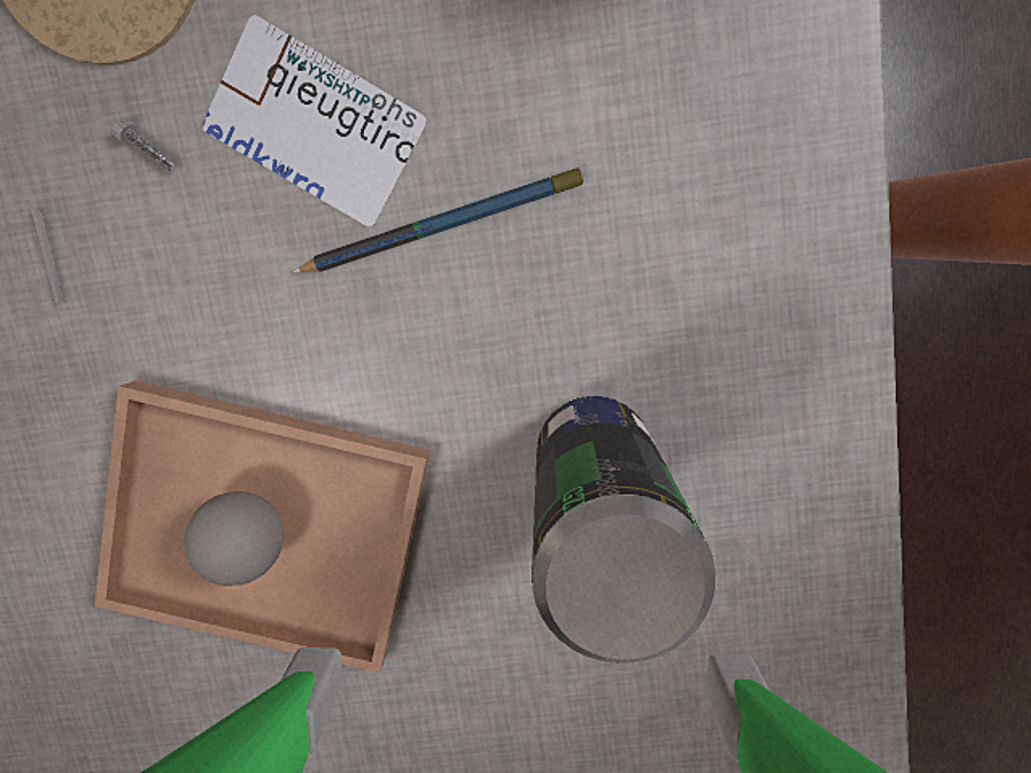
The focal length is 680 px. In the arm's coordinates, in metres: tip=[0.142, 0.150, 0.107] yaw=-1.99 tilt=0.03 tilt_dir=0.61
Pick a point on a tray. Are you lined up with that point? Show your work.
Tray: pixel (314, 495)
Going straight down, the gripper lands at: (536, 404)
Error right in the image ≈ -0.108 m
Error up in the image ≈ -0.048 m
Image right, in the arm's axes = (cos(yaw), sin(yaw)) = (cos(-1.99), sin(-1.99)) = (-0.407, -0.913)
Image up, in the arm's axes = (-sin(yaw), cos(yaw)) = (0.913, -0.407)
Move = error right · image right + error up · image up = -0.108 · (-0.407, -0.913) + (-0.048) · (0.913, -0.407) = (0.000, 0.118) m
Goal = tip + move = (0.142, 0.150) + (0.000, 0.118) = (0.142, 0.268) m
Length of the move = √(0.000² + 0.118²) = 0.118 m
Lined up (within 0.02 m)? 0.118 ≥ 0.02, so no
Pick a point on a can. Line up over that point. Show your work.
Can: pixel (614, 538)
Going straight down, the gripper lands at: (536, 404)
Error right in the image ≈ 0.023 m
Error up in the image ≈ -0.006 m
Image right, in the arm's axes = (cos(yaw), sin(yaw)) = (cos(-1.99), sin(-1.99)) = (-0.407, -0.913)
Image up, in the arm's axes = (-sin(yaw), cos(yaw)) = (0.913, -0.407)
Move = error right · image right + error up · image up = 0.023 · (-0.407, -0.913) + (-0.006) · (0.913, -0.407) = (-0.015, -0.019) m
Goal = tip + move = (0.142, 0.150) + (-0.015, -0.019) = (0.127, 0.131) m
Length of the move = √((-0.015)² + (-0.019)²) = 0.024 m
Lined up before the move (within 0.02 m)? 0.024 ≥ 0.02, so no
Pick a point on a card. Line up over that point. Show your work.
Card: pixel (313, 121)
Going straight down, the gripper lands at: (536, 404)
Error right in the image ≈ -0.101 m
Error up in the image ≈ 0.125 m
Image right, in the arm's axes = (cos(yaw), sin(yaw)) = (cos(-1.99), sin(-1.99)) = (-0.407, -0.913)
Image up, in the arm's axes = (-sin(yaw), cos(yaw)) = (0.913, -0.407)
Move = error right · image right + error up · image up = -0.101 · (-0.407, -0.913) + 0.125 · (0.913, -0.407) = (0.155, 0.041) m
Goal = tip + move = (0.142, 0.150) + (0.155, 0.041) = (0.297, 0.191) m
Length of the move = √(0.155² + 0.041²) = 0.160 m
Lined up before the move (within 0.02 m)? 0.160 ≥ 0.02, so no
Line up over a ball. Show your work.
Ball: pixel (234, 538)
Going straight down, the gripper lands at: (536, 404)
Error right in the image ≈ -0.130 m
Error up in the image ≈ -0.052 m
Image right, in the arm's axes = (cos(yaw), sin(yaw)) = (cos(-1.99), sin(-1.99)) = (-0.407, -0.913)
Image up, in the arm's axes = (-sin(yaw), cos(yaw)) = (0.913, -0.407)
Move = error right · image right + error up · image up = -0.130 · (-0.407, -0.913) + (-0.052) · (0.913, -0.407) = (0.005, 0.140) m
Goal = tip + move = (0.142, 0.150) + (0.005, 0.140) = (0.147, 0.290) m
Length of the move = √(0.005² + 0.140²) = 0.140 m
Lined up before the move (within 0.02 m)? 0.140 ≥ 0.02, so no
